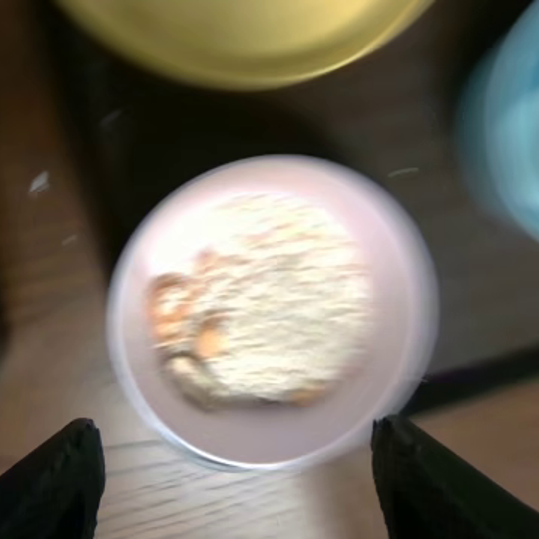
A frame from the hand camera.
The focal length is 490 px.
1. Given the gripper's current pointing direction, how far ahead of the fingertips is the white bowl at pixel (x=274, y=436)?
The forward offset of the white bowl at pixel (x=274, y=436) from the gripper's fingertips along the gripper's pointing direction is 8.5 cm.
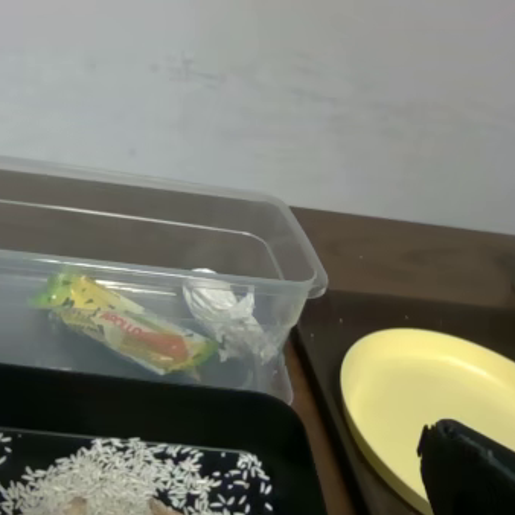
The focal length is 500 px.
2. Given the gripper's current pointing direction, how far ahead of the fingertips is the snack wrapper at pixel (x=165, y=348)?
The forward offset of the snack wrapper at pixel (x=165, y=348) from the gripper's fingertips along the gripper's pointing direction is 17.1 cm.
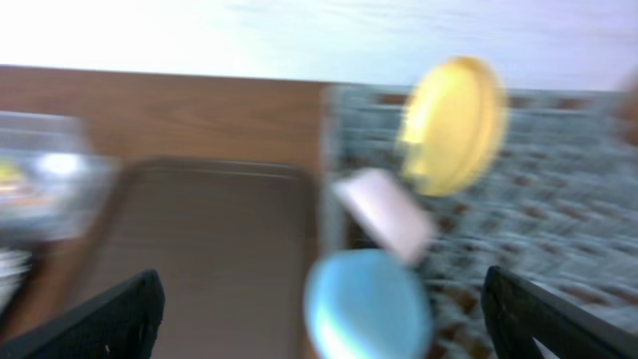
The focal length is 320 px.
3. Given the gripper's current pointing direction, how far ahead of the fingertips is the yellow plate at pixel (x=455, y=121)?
The forward offset of the yellow plate at pixel (x=455, y=121) from the gripper's fingertips along the gripper's pointing direction is 33.4 cm.
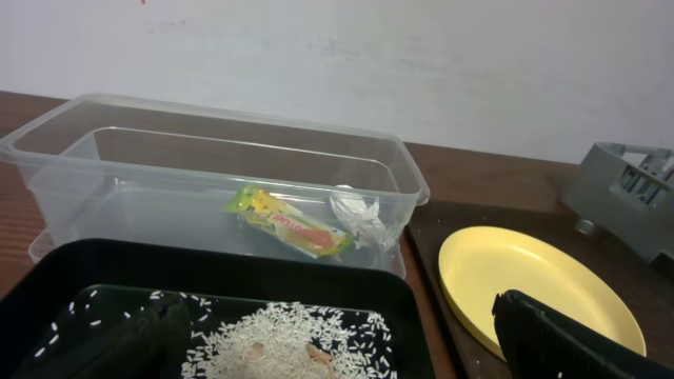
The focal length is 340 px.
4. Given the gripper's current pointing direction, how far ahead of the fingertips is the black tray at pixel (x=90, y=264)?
The forward offset of the black tray at pixel (x=90, y=264) from the gripper's fingertips along the gripper's pointing direction is 13.5 cm.
